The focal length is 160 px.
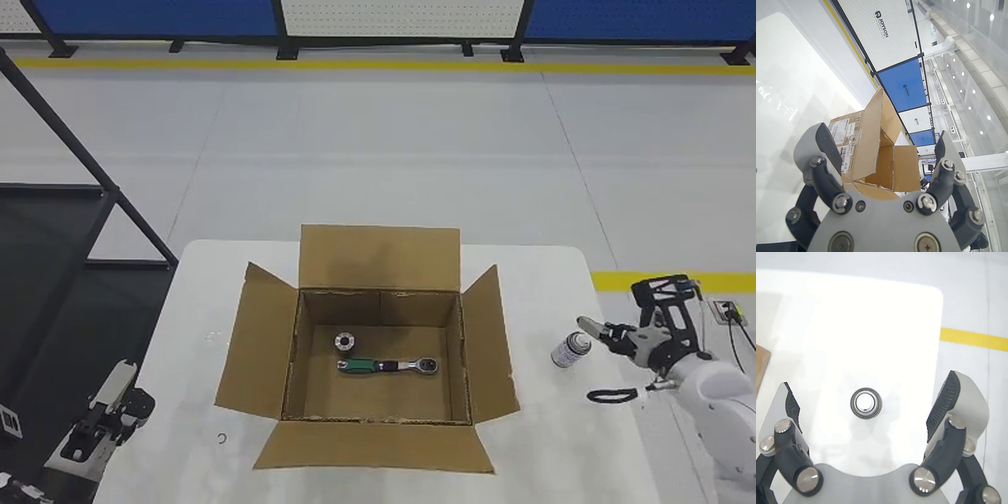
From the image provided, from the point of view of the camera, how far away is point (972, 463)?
82 mm

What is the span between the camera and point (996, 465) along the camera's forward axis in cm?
81.4

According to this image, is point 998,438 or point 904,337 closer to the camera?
point 904,337

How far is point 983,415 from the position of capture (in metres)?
0.08

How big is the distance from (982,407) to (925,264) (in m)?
1.27

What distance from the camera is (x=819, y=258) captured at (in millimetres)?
1040

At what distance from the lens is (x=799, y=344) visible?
0.32m

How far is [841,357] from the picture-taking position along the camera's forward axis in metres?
0.32

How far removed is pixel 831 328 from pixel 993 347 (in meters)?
0.97

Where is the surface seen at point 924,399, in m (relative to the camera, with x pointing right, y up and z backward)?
(0.078, -0.043, -0.302)

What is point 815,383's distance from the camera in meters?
0.31

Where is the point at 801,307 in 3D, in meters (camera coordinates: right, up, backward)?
(-0.187, 0.159, -0.336)

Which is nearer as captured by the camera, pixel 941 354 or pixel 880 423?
pixel 880 423

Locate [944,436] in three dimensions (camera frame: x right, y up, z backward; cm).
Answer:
(2.9, -2.8, -7.6)

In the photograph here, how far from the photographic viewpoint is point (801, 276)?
348 mm

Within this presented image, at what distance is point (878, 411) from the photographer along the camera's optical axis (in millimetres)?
211

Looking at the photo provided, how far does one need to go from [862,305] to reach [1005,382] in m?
0.93

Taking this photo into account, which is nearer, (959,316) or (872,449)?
(872,449)

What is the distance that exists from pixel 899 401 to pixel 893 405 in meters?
0.01

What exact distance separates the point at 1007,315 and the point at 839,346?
1.14 m

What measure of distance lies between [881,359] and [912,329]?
0.09 metres
